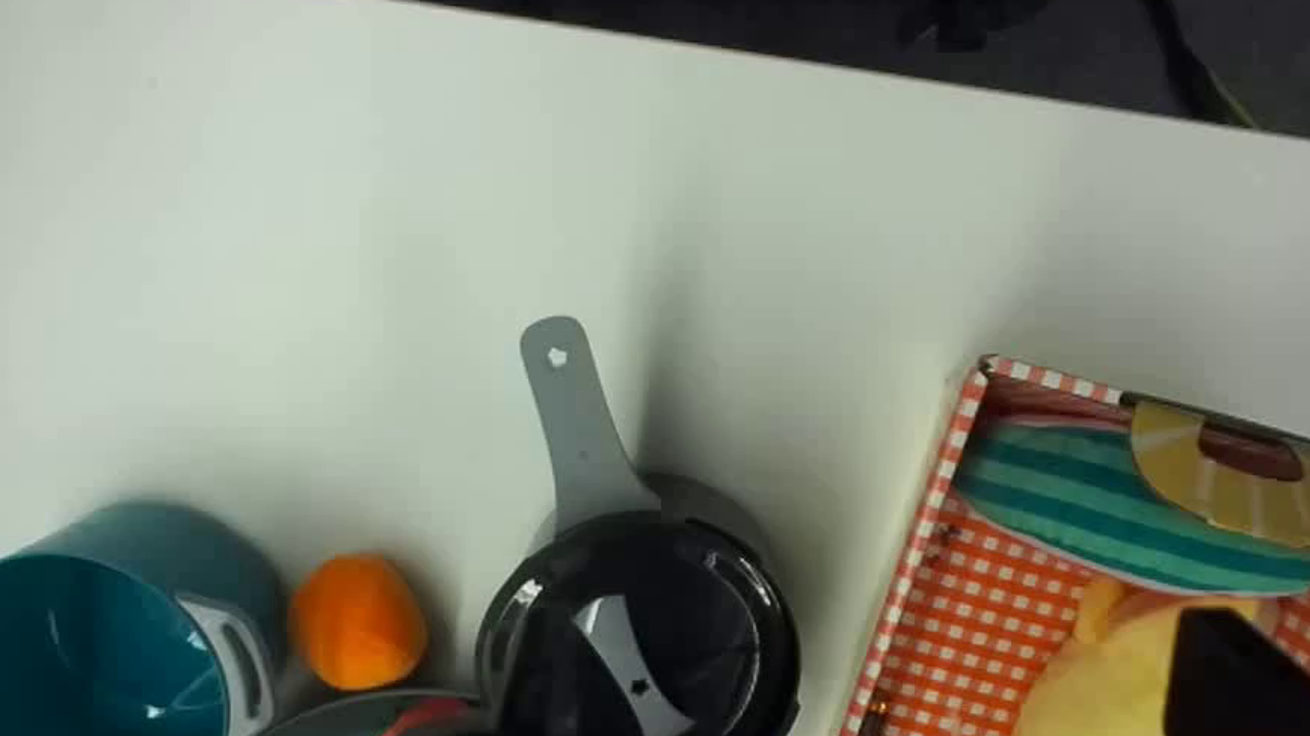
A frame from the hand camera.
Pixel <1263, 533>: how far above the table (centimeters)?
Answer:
12.4 centimetres
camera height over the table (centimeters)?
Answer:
44.7 centimetres
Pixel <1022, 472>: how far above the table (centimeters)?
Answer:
7.4 centimetres
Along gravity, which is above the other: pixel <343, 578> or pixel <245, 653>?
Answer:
pixel <245, 653>
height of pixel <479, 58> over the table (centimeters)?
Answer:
0.0 centimetres
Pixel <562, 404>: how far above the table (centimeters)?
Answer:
7.2 centimetres
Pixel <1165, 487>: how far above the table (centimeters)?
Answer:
11.7 centimetres
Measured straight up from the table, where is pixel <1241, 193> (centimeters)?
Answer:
0.0 centimetres
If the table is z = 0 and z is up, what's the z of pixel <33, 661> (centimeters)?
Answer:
2.6 centimetres
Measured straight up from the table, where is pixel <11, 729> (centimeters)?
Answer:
5.4 centimetres
